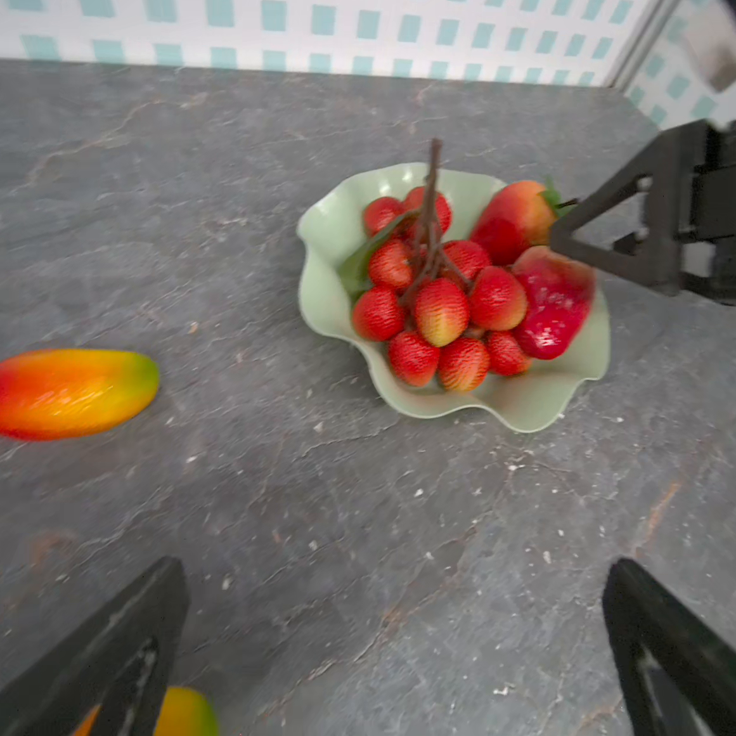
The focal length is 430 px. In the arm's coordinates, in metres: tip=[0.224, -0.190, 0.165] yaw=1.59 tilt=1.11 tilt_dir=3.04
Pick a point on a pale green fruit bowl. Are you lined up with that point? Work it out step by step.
Pale green fruit bowl: pixel (525, 399)
Where the gripper would land if lowered straight down: (317, 640)
Error right in the picture ≈ 0.121 m
Error up in the picture ≈ 0.122 m
Picture right, in the arm's axes = (cos(yaw), sin(yaw)) = (cos(1.59), sin(1.59)) = (-0.019, 1.000)
Picture up, in the arm's axes = (-sin(yaw), cos(yaw)) = (-1.000, -0.019)
Move = error right * picture right + error up * picture up = 0.121 * (-0.019, 1.000) + 0.122 * (-1.000, -0.019) = (-0.124, 0.119) m
Target = tip + move = (0.224, -0.190) + (-0.124, 0.119) = (0.100, -0.071) m
Length of the move = sqrt((-0.124)^2 + 0.119^2) = 0.172 m
Lined up (within 0.02 m)? 0.172 >= 0.02, so no
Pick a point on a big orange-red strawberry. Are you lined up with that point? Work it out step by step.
Big orange-red strawberry: pixel (378, 317)
Where the gripper would land if lowered straight down: (317, 640)
Error right in the picture ≈ 0.022 m
Error up in the picture ≈ 0.172 m
Picture right, in the arm's axes = (cos(yaw), sin(yaw)) = (cos(1.59), sin(1.59)) = (-0.019, 1.000)
Picture up, in the arm's axes = (-sin(yaw), cos(yaw)) = (-1.000, -0.019)
Move = error right * picture right + error up * picture up = 0.022 * (-0.019, 1.000) + 0.172 * (-1.000, -0.019) = (-0.172, 0.019) m
Target = tip + move = (0.224, -0.190) + (-0.172, 0.019) = (0.052, -0.171) m
Length of the move = sqrt((-0.172)^2 + 0.019^2) = 0.173 m
Lined up (within 0.02 m)? 0.173 >= 0.02, so no
